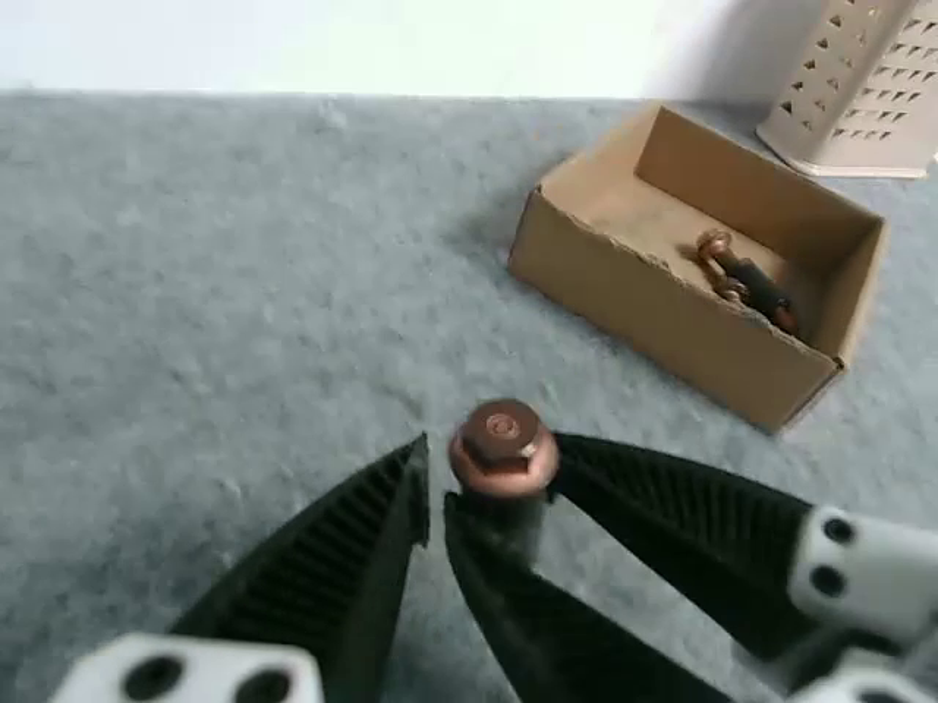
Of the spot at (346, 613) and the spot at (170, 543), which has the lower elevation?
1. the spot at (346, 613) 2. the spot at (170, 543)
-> 2. the spot at (170, 543)
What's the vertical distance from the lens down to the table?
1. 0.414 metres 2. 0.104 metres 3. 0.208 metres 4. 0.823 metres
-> 3. 0.208 metres
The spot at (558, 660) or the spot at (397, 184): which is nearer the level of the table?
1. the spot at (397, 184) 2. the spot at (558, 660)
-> 1. the spot at (397, 184)
